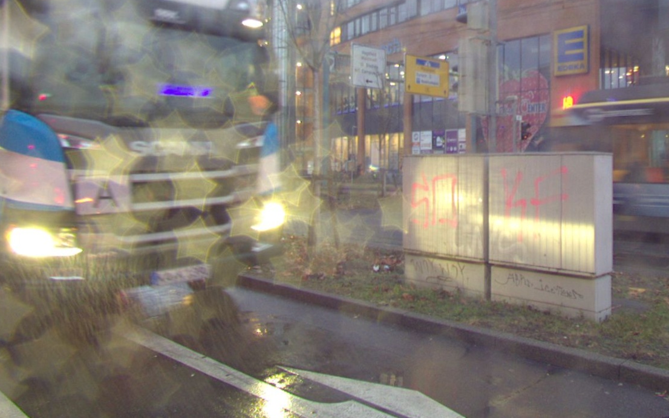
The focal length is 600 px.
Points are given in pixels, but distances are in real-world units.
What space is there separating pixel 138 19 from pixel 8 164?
4.82 ft

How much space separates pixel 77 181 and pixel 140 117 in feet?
2.50

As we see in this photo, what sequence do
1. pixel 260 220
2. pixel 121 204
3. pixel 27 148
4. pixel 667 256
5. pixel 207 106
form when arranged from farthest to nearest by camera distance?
pixel 667 256
pixel 260 220
pixel 207 106
pixel 121 204
pixel 27 148

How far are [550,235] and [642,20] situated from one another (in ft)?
123

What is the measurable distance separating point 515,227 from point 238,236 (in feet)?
8.73

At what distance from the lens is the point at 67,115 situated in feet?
16.3

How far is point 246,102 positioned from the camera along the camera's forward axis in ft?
20.3

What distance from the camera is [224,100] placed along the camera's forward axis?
5.80 meters

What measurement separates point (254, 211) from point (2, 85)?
2.38 metres

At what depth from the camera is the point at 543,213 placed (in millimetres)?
5398

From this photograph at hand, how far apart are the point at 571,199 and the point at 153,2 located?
398 cm

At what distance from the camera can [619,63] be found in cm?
4180

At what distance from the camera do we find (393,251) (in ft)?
35.5

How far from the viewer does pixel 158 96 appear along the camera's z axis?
559 centimetres

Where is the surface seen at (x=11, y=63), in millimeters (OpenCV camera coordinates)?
(-2478, -1111, 5009)

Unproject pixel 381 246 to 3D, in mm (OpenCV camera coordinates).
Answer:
(926, 692, 11665)

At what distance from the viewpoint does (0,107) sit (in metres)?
4.98

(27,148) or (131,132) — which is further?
(131,132)

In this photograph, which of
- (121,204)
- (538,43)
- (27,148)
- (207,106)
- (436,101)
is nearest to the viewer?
(27,148)

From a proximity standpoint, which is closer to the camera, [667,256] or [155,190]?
[155,190]

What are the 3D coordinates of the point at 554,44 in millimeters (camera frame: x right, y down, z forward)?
(14568, -10569, 37851)

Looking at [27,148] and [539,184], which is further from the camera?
[539,184]

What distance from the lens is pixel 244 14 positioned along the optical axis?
622cm
